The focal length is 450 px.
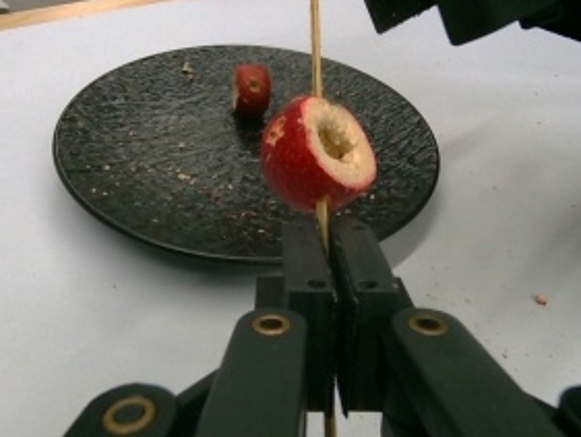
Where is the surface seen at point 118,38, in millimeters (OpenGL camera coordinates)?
(-142, 149, -366)

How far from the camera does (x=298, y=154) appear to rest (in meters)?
0.114

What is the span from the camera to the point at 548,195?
0.271 metres

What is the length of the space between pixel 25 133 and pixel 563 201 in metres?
0.321

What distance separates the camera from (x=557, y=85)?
38.8cm

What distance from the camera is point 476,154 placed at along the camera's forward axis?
297mm

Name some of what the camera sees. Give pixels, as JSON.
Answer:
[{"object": "thin wooden skewer", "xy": [315, 42]}, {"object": "hollowed red fruit", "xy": [315, 150]}]

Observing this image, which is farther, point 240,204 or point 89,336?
point 240,204

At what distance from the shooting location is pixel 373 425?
0.520 ft

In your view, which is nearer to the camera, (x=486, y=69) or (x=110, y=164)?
(x=110, y=164)

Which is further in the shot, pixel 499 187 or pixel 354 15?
pixel 354 15

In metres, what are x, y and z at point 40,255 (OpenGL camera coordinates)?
(-0.113, -0.017, -0.196)

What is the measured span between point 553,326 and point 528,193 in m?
0.098

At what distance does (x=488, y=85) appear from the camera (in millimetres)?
375

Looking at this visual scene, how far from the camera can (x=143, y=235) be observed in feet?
0.596

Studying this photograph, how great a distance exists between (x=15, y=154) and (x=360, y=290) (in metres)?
0.243

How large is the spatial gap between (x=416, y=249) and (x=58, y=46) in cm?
31.1

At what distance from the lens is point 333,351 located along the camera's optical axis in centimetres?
8.3
